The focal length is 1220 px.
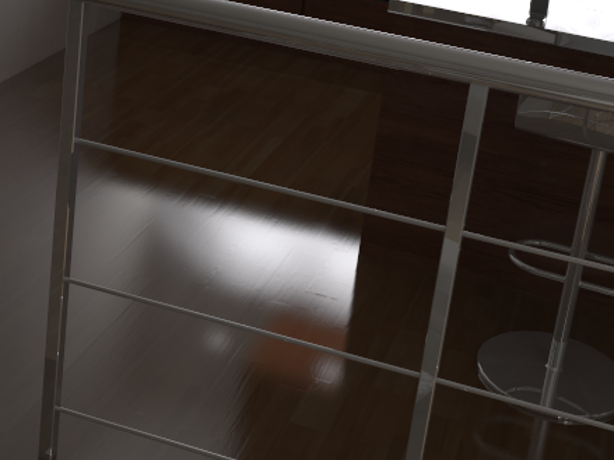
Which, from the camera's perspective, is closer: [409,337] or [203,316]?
[203,316]

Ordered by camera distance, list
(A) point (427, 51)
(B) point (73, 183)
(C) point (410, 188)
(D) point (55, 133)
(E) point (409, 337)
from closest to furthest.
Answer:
(A) point (427, 51) → (B) point (73, 183) → (E) point (409, 337) → (C) point (410, 188) → (D) point (55, 133)

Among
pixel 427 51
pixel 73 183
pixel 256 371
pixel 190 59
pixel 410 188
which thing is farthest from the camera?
pixel 190 59

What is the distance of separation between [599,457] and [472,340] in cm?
52

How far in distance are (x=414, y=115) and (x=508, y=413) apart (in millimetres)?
889

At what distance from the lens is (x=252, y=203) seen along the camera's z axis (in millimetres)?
3905

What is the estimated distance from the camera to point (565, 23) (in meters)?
3.32

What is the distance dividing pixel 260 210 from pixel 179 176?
330 mm

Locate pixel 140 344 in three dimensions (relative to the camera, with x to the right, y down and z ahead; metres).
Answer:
(-0.41, 0.28, 3.09)

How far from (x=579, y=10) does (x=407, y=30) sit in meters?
0.52

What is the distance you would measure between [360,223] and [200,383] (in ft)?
3.50

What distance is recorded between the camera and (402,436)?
289 cm

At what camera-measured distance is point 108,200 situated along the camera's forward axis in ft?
12.4

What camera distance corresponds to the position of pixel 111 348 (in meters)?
3.05

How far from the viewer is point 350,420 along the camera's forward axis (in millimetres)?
2918

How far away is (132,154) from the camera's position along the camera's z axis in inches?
91.5

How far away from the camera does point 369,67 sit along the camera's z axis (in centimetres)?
527

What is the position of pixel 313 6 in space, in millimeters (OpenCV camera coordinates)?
(31, -961, 5201)

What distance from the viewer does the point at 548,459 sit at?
2.88 m

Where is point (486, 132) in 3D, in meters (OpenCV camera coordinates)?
(0.50, -0.27, 3.42)

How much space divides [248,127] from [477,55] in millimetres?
2487

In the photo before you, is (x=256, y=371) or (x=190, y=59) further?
(x=190, y=59)

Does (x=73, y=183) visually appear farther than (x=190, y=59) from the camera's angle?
No
